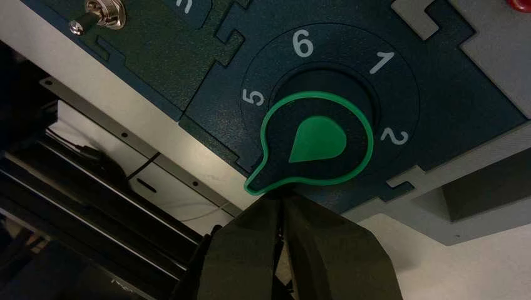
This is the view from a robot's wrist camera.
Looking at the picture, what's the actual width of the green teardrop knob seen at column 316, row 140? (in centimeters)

4.0 cm

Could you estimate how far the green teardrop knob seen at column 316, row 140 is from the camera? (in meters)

0.095 m

